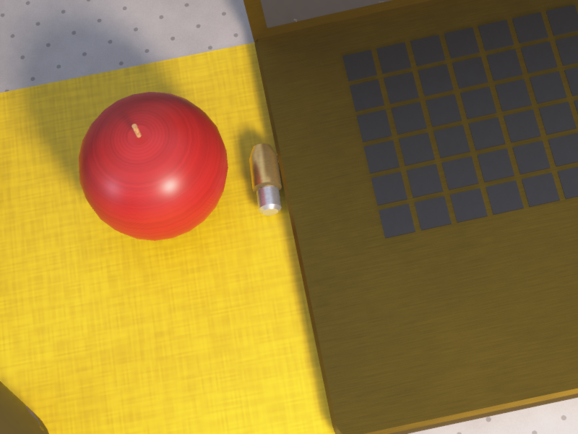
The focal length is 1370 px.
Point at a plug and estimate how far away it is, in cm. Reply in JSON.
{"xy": [266, 179], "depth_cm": 72.8}
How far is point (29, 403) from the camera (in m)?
0.71
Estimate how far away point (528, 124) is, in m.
0.72
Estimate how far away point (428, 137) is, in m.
0.73
